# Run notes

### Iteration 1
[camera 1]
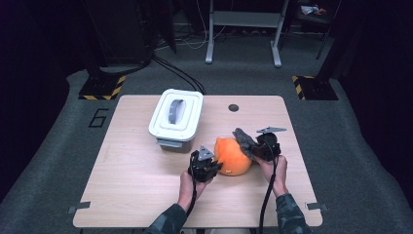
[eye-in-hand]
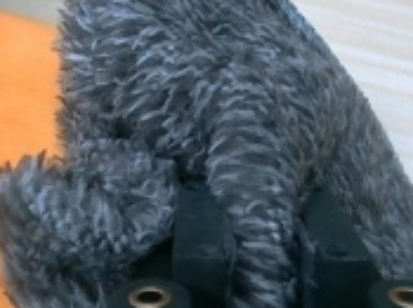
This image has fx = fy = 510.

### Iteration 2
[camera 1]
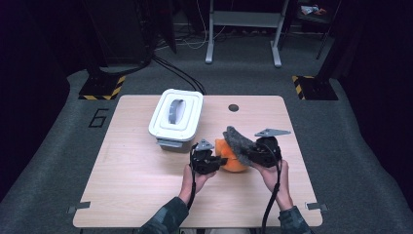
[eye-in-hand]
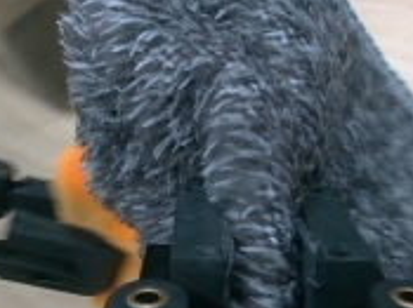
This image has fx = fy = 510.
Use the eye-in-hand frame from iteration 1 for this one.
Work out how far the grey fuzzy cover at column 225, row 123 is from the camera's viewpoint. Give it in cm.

9.5 centimeters.

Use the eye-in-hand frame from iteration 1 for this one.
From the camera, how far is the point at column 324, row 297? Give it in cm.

7.6 centimeters.

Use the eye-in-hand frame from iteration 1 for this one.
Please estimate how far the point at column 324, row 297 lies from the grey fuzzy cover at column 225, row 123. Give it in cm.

3.6 centimeters.

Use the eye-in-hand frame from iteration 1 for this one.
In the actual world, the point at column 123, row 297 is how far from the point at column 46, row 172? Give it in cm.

3.4 centimeters.

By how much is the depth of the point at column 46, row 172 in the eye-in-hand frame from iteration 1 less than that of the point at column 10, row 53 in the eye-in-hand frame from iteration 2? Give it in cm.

28.6 centimeters.

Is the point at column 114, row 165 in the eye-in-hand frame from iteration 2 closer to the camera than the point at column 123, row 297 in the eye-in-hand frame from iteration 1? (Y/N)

N.

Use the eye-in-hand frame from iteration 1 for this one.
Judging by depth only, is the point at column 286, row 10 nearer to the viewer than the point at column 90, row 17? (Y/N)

N.

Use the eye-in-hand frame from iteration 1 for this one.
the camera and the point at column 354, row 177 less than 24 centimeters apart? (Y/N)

Y.

